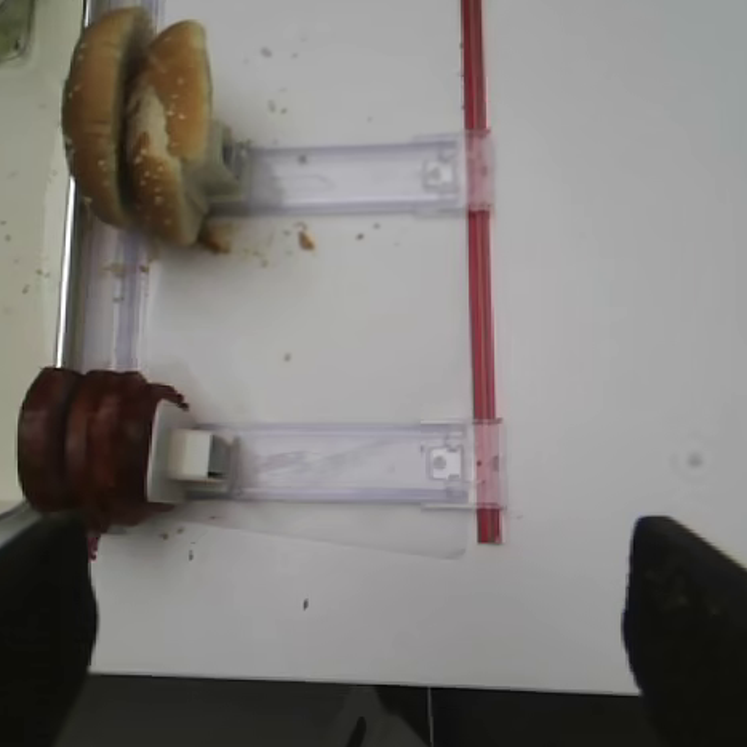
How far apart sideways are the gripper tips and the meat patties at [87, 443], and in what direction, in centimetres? Left: 10.0 centimetres.
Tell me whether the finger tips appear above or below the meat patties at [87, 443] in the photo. Below.
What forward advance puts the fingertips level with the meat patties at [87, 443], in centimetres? 15.8 centimetres.
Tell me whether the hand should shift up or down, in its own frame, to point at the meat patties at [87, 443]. Down.
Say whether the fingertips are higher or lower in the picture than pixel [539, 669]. Higher.
